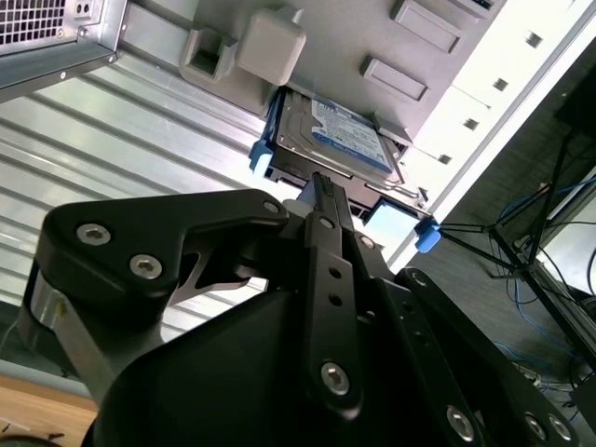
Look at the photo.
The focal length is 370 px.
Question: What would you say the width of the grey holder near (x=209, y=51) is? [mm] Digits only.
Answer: 38

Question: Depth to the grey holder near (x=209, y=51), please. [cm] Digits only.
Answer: 29.6

